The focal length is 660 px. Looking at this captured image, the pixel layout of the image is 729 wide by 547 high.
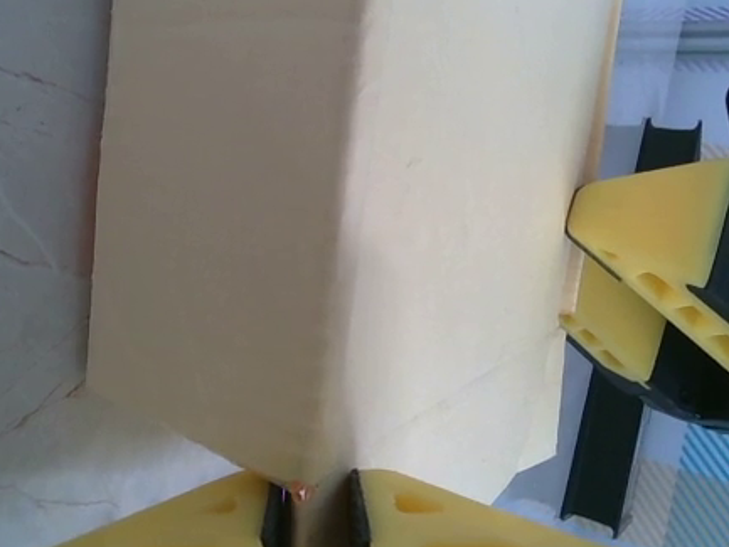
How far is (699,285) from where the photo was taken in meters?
0.163

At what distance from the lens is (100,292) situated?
0.092 m

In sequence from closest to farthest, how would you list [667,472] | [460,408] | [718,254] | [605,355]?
[460,408], [718,254], [605,355], [667,472]

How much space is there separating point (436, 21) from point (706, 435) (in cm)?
72.2

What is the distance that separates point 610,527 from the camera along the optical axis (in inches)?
21.87

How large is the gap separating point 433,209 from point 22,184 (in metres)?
0.058

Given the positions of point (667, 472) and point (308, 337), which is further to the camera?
point (667, 472)

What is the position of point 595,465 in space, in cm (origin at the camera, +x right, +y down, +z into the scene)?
(18.7, 15.6, 55.8)

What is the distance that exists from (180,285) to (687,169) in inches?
5.52

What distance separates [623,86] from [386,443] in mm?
447

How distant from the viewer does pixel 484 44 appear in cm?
10.6

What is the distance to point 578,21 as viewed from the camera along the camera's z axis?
0.161m

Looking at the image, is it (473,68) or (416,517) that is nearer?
(416,517)

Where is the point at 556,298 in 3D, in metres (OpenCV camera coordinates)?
(0.055, 0.007, 0.198)

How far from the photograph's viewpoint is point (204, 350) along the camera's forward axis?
0.273 ft

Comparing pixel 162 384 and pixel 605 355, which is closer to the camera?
pixel 162 384

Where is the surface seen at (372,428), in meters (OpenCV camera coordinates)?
(0.001, 0.021, 0.093)

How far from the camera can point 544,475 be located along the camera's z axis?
18.54 inches

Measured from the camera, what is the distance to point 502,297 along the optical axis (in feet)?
0.479

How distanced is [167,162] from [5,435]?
0.044 m

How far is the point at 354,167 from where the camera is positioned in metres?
0.075

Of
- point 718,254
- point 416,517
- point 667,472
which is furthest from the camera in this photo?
point 667,472

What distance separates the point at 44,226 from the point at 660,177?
0.150 meters
